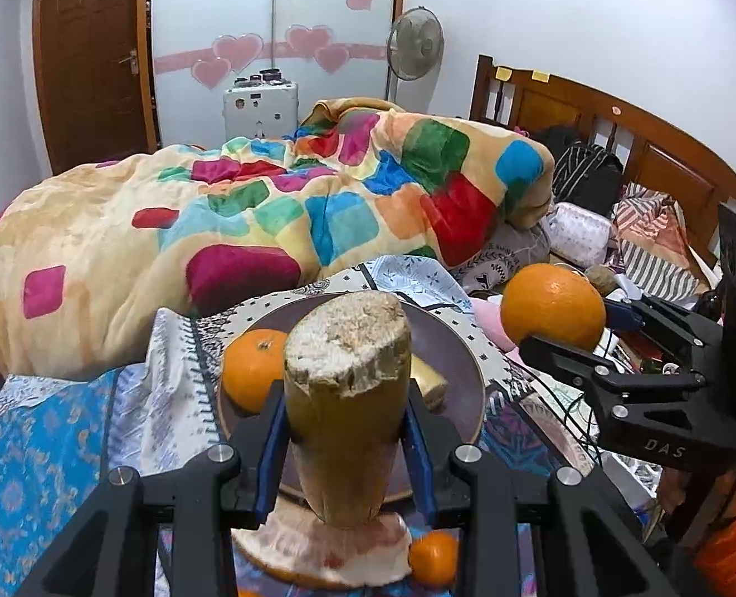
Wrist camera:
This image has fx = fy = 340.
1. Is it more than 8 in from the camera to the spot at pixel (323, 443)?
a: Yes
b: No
b: No
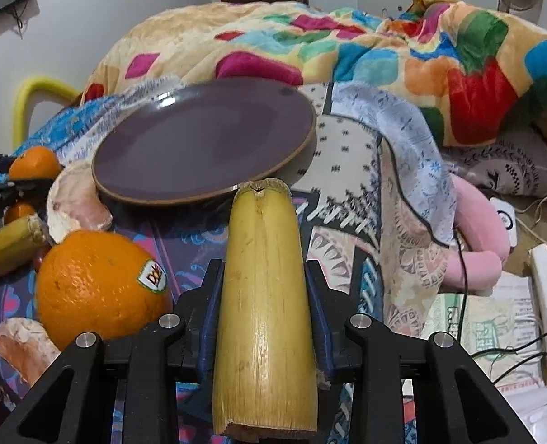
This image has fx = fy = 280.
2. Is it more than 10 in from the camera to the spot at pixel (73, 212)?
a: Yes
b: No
b: No
